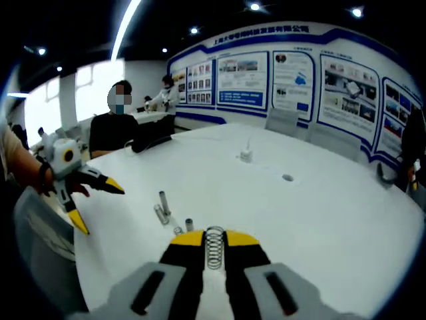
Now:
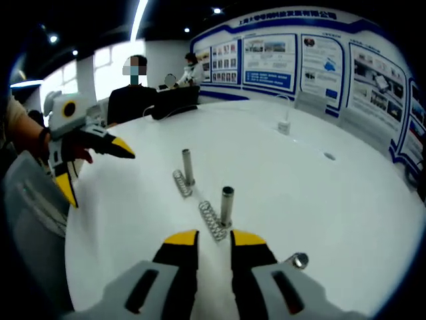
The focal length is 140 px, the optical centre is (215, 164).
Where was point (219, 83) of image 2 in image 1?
[195, 103]
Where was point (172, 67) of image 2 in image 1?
[149, 87]
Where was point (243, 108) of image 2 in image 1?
[212, 137]
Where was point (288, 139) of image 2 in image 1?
[250, 166]
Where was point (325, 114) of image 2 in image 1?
[296, 127]
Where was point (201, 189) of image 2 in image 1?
[175, 218]
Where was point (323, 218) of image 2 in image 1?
[270, 233]
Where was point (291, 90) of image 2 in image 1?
[263, 107]
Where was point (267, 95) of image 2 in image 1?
[240, 113]
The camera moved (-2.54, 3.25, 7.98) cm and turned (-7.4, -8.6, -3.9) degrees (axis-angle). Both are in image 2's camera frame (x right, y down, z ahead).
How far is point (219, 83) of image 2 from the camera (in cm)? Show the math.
In image 1: (195, 103)
Lens distortion: too large to triangulate
Estimated depth ~ 308.3 cm
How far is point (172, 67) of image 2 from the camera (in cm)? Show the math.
In image 1: (149, 87)
Lens distortion: too large to triangulate
Estimated depth ~ 355.6 cm
